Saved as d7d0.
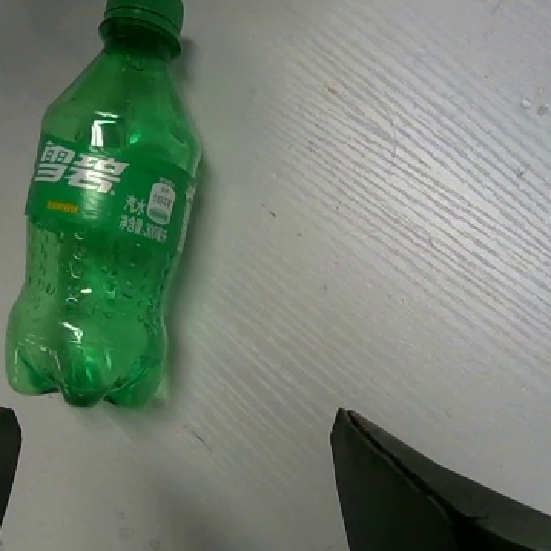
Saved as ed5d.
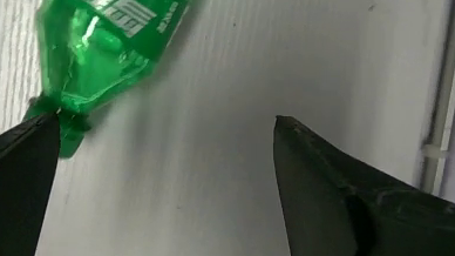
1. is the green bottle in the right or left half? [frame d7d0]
left
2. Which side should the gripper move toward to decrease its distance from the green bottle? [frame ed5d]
left
